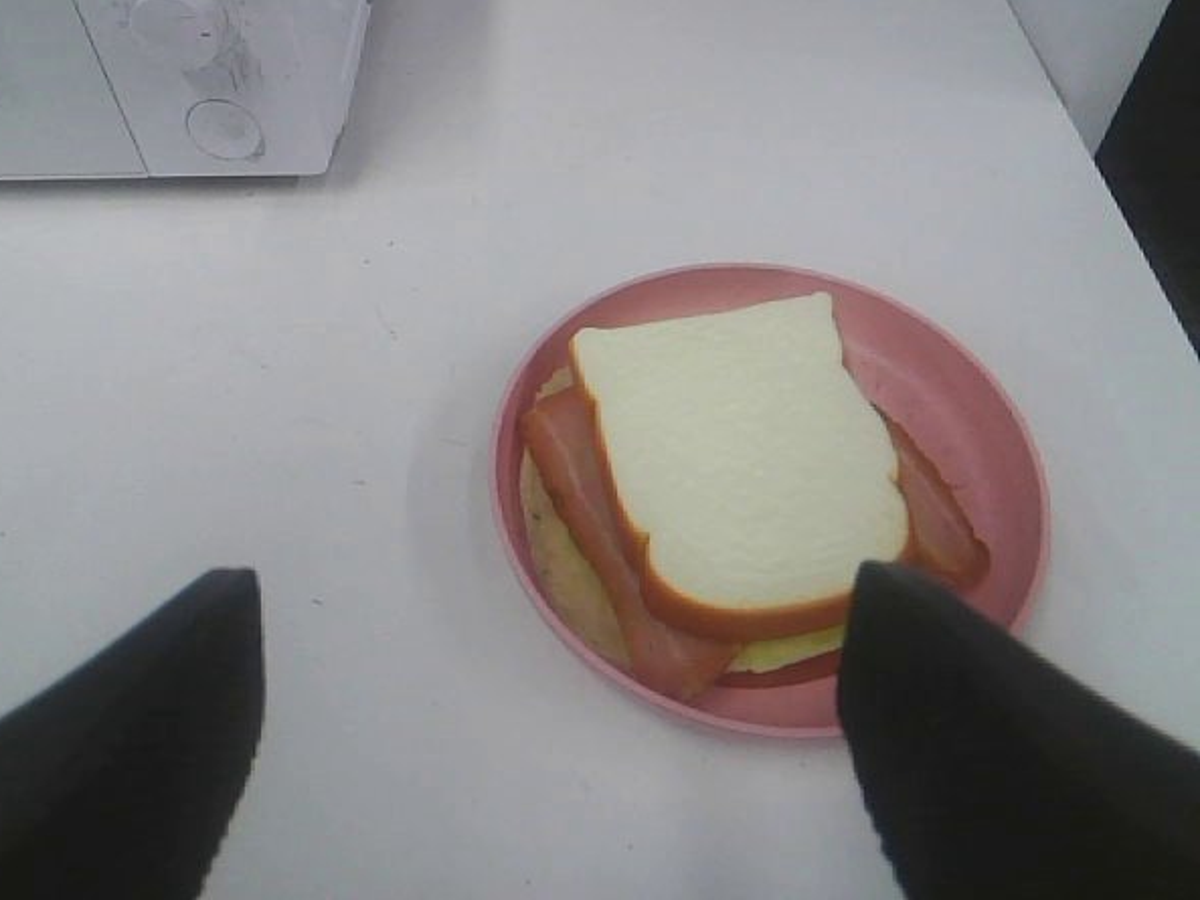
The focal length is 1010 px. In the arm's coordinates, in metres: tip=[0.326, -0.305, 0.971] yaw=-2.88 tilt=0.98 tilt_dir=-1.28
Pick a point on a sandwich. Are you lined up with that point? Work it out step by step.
Sandwich: pixel (739, 460)
Going straight down, the gripper lands: below the picture
Offset right in the picture ≈ 0.067 m
Offset up in the picture ≈ 0.141 m
Picture right, in the arm's axes = (cos(yaw), sin(yaw)) = (cos(-2.88), sin(-2.88)) = (-0.966, -0.259)
Picture up, in the arm's axes = (-sin(yaw), cos(yaw)) = (0.259, -0.966)
Move = offset right × picture right + offset up × picture up = 0.067 × (-0.966, -0.259) + 0.141 × (0.259, -0.966) = (-0.028, -0.154) m
Goal = tip + move = (0.326, -0.305) + (-0.028, -0.154) = (0.298, -0.459) m
Distance to move = √((-0.028)² + (-0.154)²) = 0.157 m
Lined up (within 0.02 m)? 0.157 ≥ 0.02, so no
